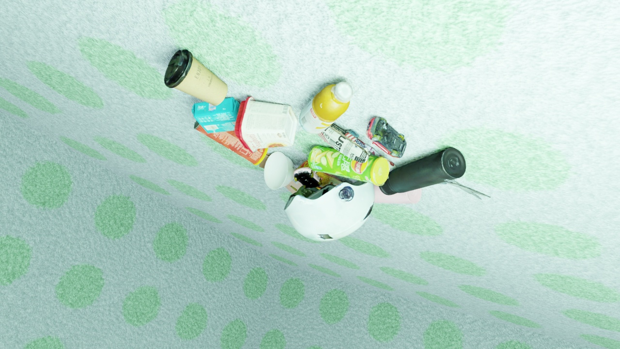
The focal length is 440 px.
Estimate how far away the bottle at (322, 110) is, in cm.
92.5
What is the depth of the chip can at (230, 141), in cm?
129.5
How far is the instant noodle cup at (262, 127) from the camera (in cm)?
108.2
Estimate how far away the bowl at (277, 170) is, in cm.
138.1
